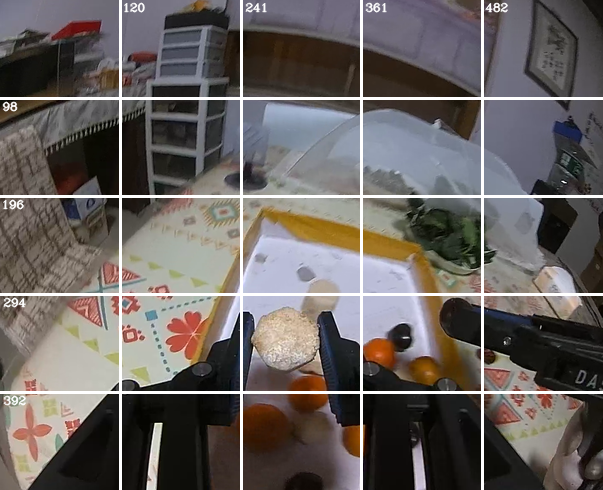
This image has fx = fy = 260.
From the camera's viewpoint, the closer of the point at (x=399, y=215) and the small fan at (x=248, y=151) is the small fan at (x=248, y=151).
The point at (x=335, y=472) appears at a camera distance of 13.9 cm.
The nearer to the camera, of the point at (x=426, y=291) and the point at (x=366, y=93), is the point at (x=426, y=291).
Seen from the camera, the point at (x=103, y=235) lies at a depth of 117.8 cm.
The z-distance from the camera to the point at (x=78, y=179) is 93.6 cm.
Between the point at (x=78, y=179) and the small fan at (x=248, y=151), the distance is 118.7 cm.
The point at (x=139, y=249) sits 28.2 cm from the camera.
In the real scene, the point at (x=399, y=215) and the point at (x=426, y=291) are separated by 24.0 cm, point to point.
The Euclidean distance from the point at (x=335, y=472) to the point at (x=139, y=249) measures 32.1 cm.
